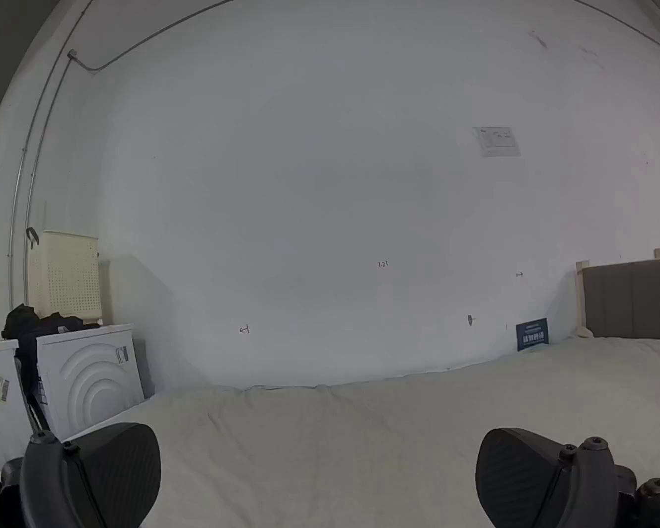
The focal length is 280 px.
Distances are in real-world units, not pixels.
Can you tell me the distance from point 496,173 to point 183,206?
1523mm

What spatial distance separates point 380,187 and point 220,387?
1.110 metres

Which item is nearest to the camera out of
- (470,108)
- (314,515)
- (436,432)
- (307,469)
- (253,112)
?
(314,515)

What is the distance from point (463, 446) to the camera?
459 mm

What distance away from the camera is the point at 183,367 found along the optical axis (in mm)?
1222

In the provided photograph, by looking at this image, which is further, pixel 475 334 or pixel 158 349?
pixel 158 349

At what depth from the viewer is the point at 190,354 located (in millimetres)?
1223

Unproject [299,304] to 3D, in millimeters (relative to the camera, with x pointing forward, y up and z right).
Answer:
(1177, -171, -130)

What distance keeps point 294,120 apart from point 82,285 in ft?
4.475

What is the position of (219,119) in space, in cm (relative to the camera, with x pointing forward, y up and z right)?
(133.4, 79.1, -58.6)

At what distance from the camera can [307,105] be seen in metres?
1.274

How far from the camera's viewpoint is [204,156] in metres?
1.321

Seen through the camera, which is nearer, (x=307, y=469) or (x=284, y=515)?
(x=284, y=515)

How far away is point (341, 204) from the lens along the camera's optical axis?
1.200 m

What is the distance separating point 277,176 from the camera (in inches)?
49.26

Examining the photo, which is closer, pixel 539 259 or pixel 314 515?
pixel 314 515

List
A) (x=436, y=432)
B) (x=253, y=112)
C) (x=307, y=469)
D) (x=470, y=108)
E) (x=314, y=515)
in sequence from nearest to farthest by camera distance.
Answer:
(x=314, y=515) < (x=307, y=469) < (x=436, y=432) < (x=470, y=108) < (x=253, y=112)

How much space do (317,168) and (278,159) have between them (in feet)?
0.629

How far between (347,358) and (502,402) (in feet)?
2.147

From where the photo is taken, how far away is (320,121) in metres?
1.254

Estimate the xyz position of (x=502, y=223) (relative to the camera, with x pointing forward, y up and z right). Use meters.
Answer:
(1.104, 0.191, 0.764)

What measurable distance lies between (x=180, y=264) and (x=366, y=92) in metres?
1.255

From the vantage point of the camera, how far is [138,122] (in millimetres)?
1435
